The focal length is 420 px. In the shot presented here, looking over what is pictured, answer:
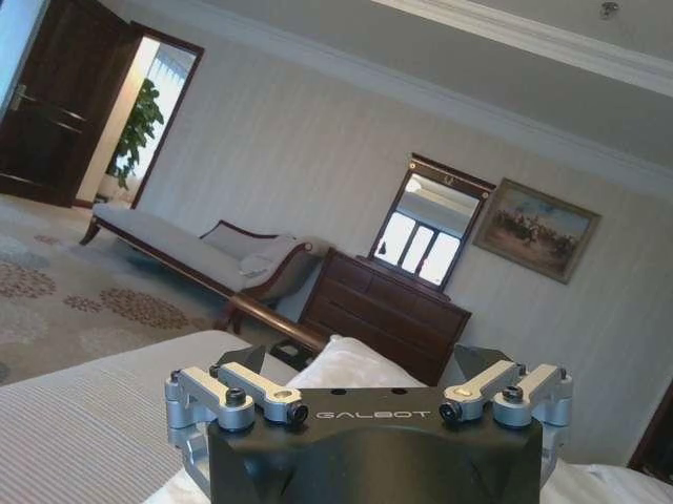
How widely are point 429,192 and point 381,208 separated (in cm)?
43.0

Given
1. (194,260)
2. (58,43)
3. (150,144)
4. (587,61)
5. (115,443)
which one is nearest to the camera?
(115,443)

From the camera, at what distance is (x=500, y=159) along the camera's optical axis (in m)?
3.432

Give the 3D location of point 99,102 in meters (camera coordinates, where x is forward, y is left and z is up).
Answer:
(4.156, 2.422, 1.577)

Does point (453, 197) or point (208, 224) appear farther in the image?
point (208, 224)

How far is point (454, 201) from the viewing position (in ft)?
11.372

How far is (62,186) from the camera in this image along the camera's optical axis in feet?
13.724

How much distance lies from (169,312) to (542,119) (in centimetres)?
314.1

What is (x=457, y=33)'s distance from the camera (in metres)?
2.606

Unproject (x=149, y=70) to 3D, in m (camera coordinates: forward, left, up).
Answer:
(4.562, 2.097, 2.080)

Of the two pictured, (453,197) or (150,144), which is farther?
(150,144)

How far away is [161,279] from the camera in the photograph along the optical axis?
3.381 meters

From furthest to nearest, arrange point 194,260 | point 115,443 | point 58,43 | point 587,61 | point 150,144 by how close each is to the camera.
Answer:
point 150,144 → point 58,43 → point 194,260 → point 587,61 → point 115,443

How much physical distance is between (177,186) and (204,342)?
2933mm

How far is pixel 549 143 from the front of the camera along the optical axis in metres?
3.356

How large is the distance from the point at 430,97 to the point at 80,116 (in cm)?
338.0

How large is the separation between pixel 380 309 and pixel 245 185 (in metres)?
1.764

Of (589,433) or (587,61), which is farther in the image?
(589,433)

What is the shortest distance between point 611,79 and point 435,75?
4.134 ft

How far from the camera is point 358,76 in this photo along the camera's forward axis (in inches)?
144.65

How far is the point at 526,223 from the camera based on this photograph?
3.365m

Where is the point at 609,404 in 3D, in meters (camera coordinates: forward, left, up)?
(3.184, -2.093, -1.139)

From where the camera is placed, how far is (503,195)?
340.9 centimetres
